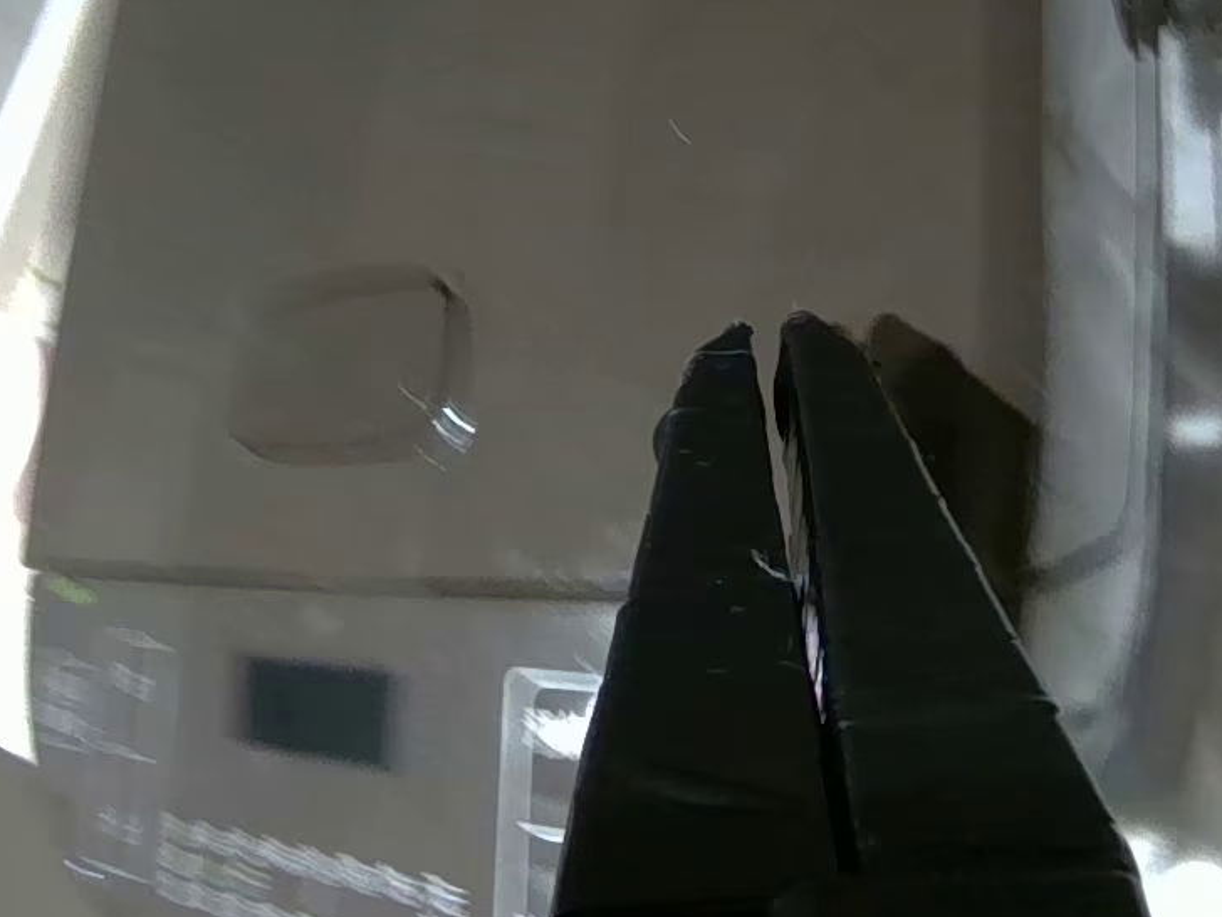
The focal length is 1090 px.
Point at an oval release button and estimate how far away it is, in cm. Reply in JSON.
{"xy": [351, 365], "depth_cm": 19.0}
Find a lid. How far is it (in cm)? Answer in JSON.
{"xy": [628, 135], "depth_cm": 17.2}
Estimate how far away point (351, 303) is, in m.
0.193
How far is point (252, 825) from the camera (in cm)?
18.9
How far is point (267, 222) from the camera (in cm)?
21.0
